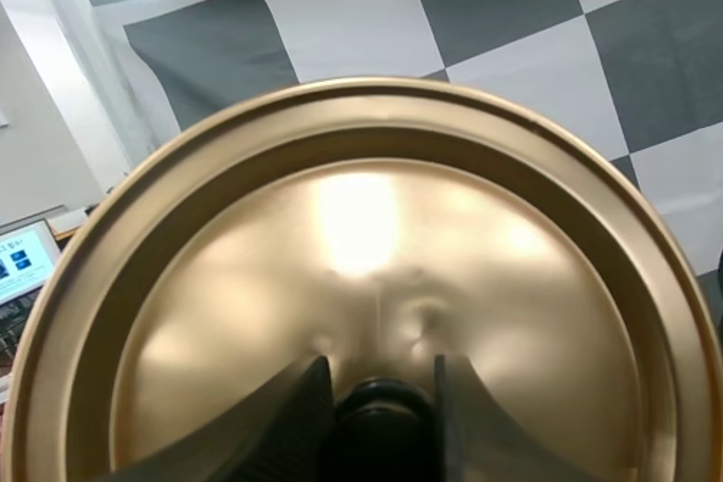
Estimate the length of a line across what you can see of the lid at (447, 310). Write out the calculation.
Real size ≈ 17.2 cm
Edge pixels: (52, 279), (713, 331)
Apparent size = √((713 - 52)² + (331 - 279)²) = 663 px
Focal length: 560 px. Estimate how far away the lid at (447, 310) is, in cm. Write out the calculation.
Depth = focal length × real size / apparent size = 560 × 17.2 / 663 = 14.5 cm
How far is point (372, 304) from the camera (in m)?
0.15
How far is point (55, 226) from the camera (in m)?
3.86
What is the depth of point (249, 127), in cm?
15.1
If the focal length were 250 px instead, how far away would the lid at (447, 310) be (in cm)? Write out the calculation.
Depth = focal length × real size / apparent size = 250 × 17.2 / 663 = 6.5 cm
